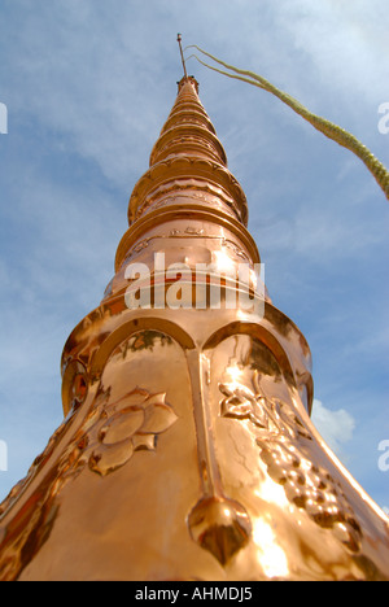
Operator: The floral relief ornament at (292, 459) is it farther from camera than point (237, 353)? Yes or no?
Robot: No
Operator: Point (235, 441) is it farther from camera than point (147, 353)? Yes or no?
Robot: No
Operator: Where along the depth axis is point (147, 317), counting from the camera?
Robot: Approximately 90.2 centimetres
